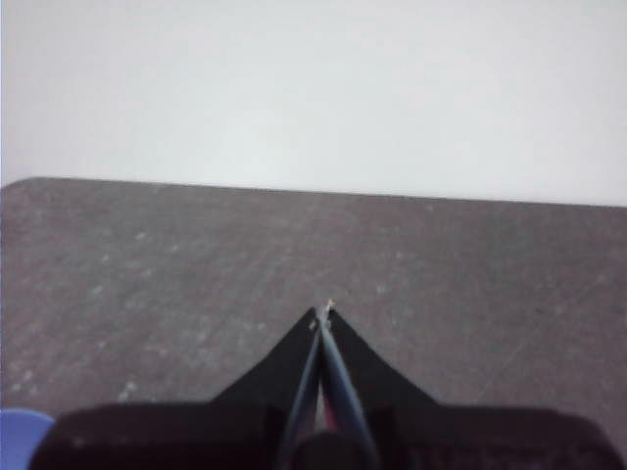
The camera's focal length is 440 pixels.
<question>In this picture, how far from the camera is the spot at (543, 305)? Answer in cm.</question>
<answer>around 53.2 cm</answer>
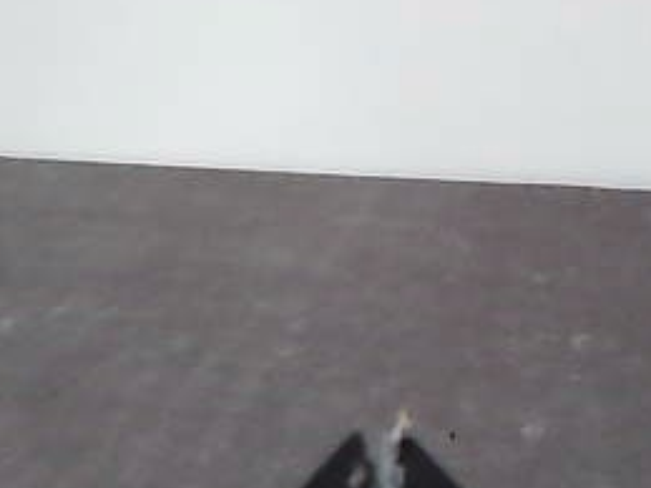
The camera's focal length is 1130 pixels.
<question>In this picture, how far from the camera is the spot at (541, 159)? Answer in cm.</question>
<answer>around 80.7 cm</answer>
